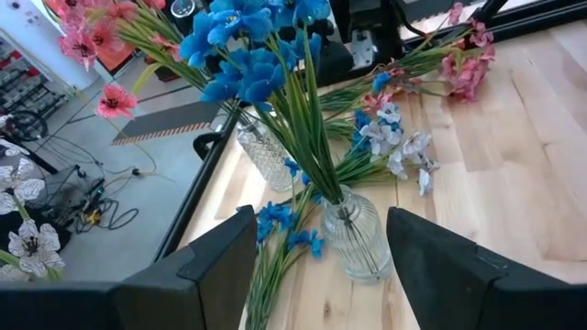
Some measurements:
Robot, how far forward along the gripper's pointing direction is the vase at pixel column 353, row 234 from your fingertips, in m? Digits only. 0.156
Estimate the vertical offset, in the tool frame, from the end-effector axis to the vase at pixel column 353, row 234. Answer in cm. down 10.6
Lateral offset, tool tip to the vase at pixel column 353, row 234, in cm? right 4.6
